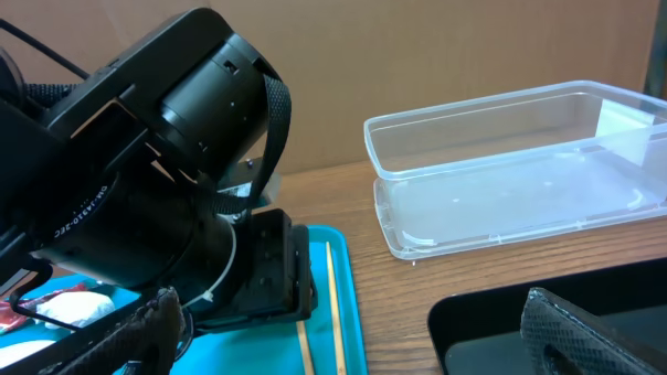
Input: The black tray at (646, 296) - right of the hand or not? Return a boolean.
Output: True
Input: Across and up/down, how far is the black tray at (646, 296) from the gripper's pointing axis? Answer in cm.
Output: Right: 22.9 centimetres; down: 12.9 centimetres.
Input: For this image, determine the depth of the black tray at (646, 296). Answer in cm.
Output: 27.5 centimetres.
